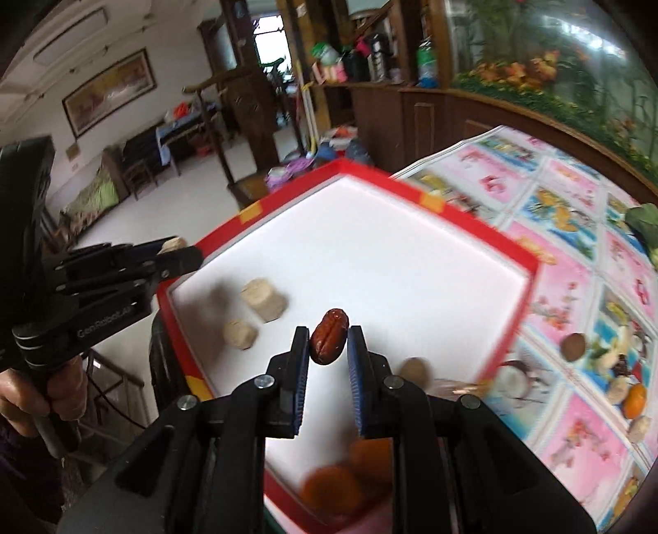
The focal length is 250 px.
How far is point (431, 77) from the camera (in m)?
0.98
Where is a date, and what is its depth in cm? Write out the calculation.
Position in the image: (329, 337)
Edges: (321, 365), (336, 308)
Span in the image = sqrt((336 - 321)^2 + (365 - 308)^2) = 59 px
Actual span: about 2.9 cm
Depth = focal length * actual span / span in the image = 250 * 2.9 / 59 = 12.3 cm
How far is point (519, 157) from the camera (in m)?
0.34
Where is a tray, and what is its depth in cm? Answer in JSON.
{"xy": [485, 234], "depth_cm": 19.9}
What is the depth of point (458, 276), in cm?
19.5
